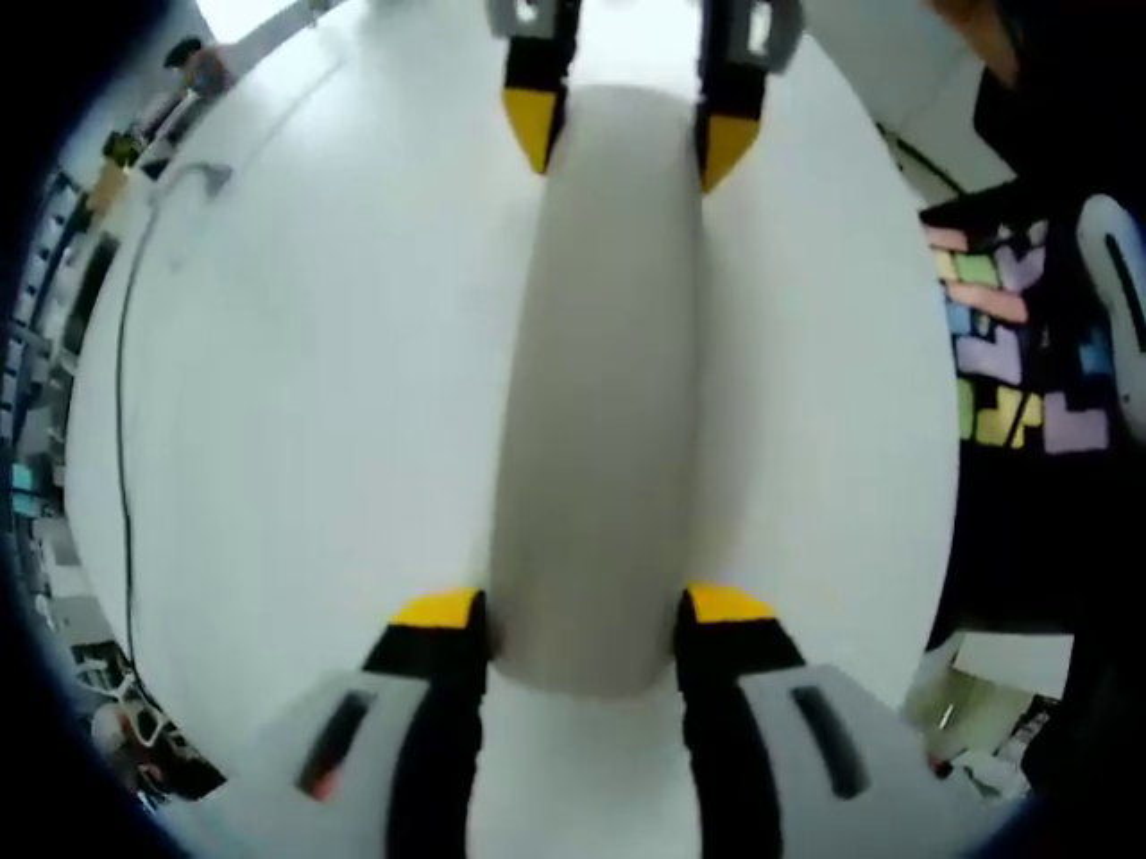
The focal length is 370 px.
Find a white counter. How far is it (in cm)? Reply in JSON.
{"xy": [305, 450], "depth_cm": 12.9}
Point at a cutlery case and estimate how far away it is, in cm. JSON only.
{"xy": [600, 392], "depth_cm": 9.2}
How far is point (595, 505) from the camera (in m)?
0.089
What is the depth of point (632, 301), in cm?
9.5
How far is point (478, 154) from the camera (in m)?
0.155
